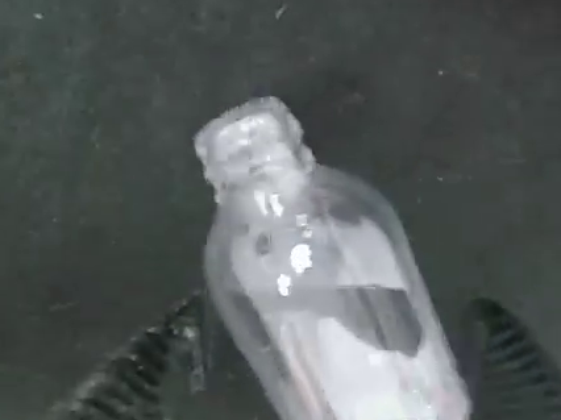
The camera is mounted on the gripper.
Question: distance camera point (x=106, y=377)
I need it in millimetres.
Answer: ~102 mm

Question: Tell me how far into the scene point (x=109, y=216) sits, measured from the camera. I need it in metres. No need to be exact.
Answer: ~0.13 m

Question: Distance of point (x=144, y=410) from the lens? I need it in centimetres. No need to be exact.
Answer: ~10 cm

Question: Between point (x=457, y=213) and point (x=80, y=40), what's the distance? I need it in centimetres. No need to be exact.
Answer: ~10 cm

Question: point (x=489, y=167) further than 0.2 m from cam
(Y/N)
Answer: N

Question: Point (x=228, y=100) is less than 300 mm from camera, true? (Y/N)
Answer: Y

